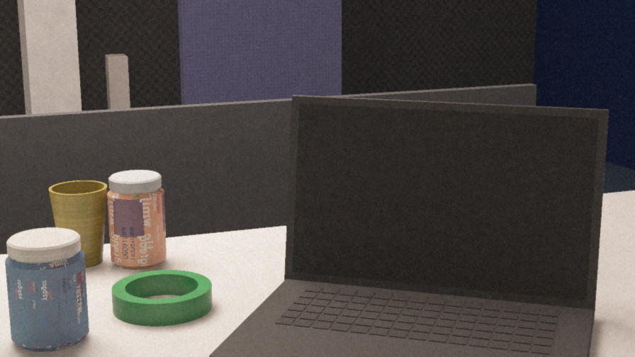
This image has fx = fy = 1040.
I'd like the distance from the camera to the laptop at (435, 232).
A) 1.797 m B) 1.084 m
B)

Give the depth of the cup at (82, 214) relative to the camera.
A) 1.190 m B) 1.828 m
A)

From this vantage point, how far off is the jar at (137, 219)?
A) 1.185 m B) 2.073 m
A)

